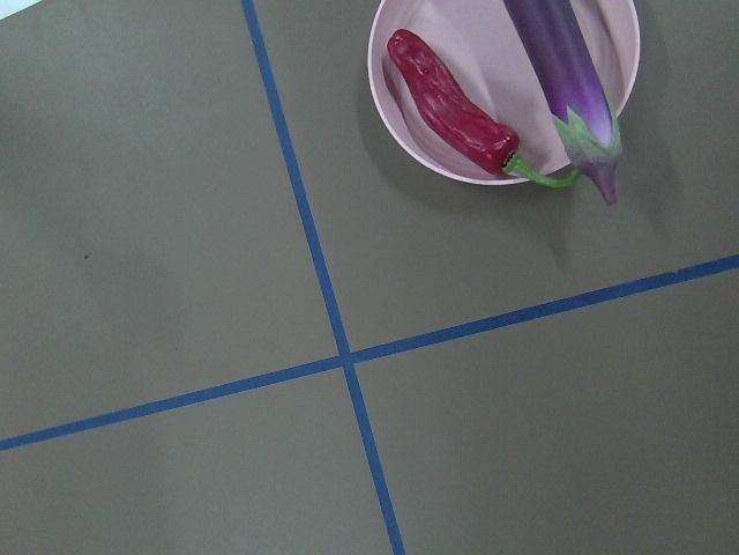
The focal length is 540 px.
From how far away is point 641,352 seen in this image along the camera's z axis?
0.41 m

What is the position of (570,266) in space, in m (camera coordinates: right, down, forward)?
(0.157, -0.010, 0.417)

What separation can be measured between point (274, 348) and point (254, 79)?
22.5 cm

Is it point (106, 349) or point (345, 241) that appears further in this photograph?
point (106, 349)

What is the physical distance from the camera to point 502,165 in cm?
40.1

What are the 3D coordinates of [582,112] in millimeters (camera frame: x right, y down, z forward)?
(139, -109, 349)

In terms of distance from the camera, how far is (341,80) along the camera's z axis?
435 mm

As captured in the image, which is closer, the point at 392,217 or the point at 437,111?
the point at 437,111

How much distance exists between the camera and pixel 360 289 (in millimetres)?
439

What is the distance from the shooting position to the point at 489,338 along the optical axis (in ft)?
1.40

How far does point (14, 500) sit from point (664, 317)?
1.911 ft

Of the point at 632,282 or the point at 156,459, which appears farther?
the point at 156,459

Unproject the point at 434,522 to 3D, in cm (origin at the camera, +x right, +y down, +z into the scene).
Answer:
(5.3, 19.8, 43.9)

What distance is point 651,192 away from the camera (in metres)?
0.41

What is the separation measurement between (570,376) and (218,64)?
38.3cm

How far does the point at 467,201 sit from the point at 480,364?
0.13 meters

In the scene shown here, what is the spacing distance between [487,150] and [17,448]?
485mm

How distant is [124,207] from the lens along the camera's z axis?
463 mm

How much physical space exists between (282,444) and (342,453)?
5.2 cm

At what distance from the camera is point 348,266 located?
44.0 cm

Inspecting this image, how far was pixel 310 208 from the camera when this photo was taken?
442mm
